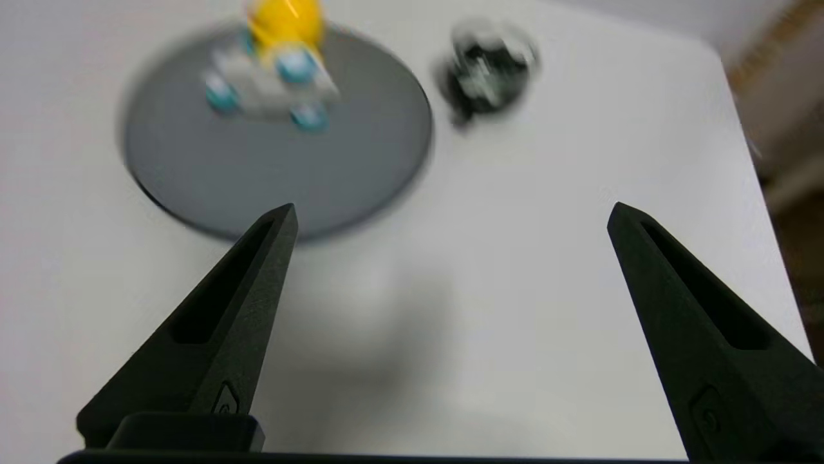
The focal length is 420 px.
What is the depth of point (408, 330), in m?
0.260
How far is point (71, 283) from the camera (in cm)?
23.6
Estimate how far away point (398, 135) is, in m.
0.324
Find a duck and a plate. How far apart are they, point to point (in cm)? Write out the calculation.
Duck: at (290, 23), depth ≈ 32.7 cm
Plate: at (257, 167), depth ≈ 29.4 cm
Gap across the image ≈ 12.0 cm
Depth gap = 32.7 - 29.4 = 3.3 cm
Total distance = √(gap across the image² + depth gap²) = √(12.0² + 3.3²) = 12.4 cm
